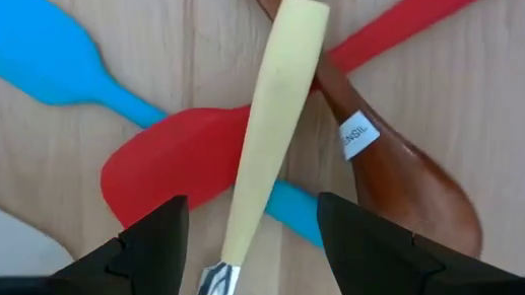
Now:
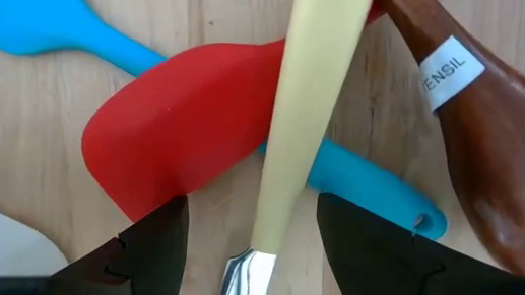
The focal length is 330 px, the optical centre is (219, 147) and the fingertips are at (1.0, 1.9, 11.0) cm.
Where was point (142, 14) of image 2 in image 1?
[147, 77]
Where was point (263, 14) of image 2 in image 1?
[238, 84]
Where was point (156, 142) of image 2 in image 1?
[152, 178]
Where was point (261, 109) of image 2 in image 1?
[232, 158]
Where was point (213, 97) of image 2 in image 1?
[195, 148]
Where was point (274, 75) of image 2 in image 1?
[240, 135]
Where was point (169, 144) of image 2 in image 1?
[160, 180]
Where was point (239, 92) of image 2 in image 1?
[214, 145]
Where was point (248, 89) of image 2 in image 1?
[221, 144]
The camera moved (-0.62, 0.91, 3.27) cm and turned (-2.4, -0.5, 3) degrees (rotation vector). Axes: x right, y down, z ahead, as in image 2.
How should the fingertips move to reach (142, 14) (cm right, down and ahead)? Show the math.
In image 1: (147, 77)
Lens distortion: small
Without the rotation = (147, 77) rotated by (2.4, 0.5, -3) degrees = (145, 66)
Shift in y = 66 - 14 = 52 px
Pixels from centre = 66 - 147 = -81 px
Depth = (focal length × move down - pixels from centre × move ahead) / shift = (330 × 0.91 - (-81) × 3.27) / 52 = (300.3 - (-264.87)) / 52 = 565.17 / 52 = 10.9 cm
Right of the camera = (x - centre x) × depth / focal length = (142 - 219) × 10.9 / 330 = -2.5 cm
Down from the camera = (y - centre y) × depth / focal length = (14 - 147) × 10.9 / 330 = -4.4 cm
Offset = (right, down, depth) - fingertips = (-2.5, -4.4, 10.9) - (1.0, 1.9, 11.0) = (-3.5, -6.3, -0.1) cm
Between the fingers? no
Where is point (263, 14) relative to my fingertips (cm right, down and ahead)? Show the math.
In image 1: (238, 84)
Lens distortion: small
Without the rotation = (238, 84) rotated by (2.4, 0.5, -3) degrees = (237, 69)
Shift in y = 69 - 14 = 55 px
Pixels from centre = 69 - 147 = -78 px
Depth = (focal length × move down - pixels from centre × move ahead) / shift = (330 × 0.91 - (-78) × 3.27) / 55 = (300.3 - (-255.06)) / 55 = 555.36 / 55 = 10.1 cm
Right of the camera = (x - centre x) × depth / focal length = (263 - 219) × 10.1 / 330 = 1.3 cm
Down from the camera = (y - centre y) × depth / focal length = (14 - 147) × 10.1 / 330 = -4.1 cm
Offset = (right, down, depth) - fingertips = (1.3, -4.1, 10.1) - (1.0, 1.9, 11.0) = (0.3, -6.0, -0.9) cm
Between the fingers? no
